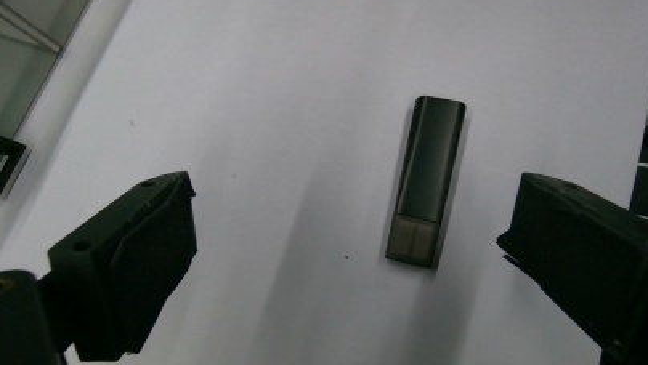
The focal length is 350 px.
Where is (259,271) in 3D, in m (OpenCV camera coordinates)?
(-0.024, 0.034, 0.131)

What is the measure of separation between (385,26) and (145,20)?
4.39 inches

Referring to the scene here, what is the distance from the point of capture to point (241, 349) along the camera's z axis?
12.5cm

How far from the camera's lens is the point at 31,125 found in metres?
0.157

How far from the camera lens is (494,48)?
0.140m

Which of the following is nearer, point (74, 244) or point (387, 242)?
point (74, 244)

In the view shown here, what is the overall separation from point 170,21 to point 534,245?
0.171 meters

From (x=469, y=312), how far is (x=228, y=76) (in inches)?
5.26

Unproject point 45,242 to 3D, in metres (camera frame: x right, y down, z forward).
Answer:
(-0.116, 0.025, 0.144)

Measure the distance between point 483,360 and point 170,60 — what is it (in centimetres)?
17.3

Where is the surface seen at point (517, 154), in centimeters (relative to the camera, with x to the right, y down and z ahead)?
(7.3, -1.1, 13.0)

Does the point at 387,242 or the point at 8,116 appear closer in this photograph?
the point at 387,242

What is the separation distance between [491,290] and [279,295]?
0.075 meters

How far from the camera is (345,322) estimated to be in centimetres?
12.3

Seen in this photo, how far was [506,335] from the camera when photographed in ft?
0.383

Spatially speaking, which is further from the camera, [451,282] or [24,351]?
[451,282]

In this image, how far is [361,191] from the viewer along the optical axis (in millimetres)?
133

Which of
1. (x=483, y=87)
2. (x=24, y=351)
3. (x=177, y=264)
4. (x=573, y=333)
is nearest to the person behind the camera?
(x=24, y=351)

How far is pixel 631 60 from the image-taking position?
13.3cm

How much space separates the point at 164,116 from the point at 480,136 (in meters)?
0.131

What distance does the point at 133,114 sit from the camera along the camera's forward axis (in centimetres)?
15.3

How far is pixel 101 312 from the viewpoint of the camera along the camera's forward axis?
0.200 feet

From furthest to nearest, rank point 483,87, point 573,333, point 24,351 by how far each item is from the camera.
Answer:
point 483,87, point 573,333, point 24,351
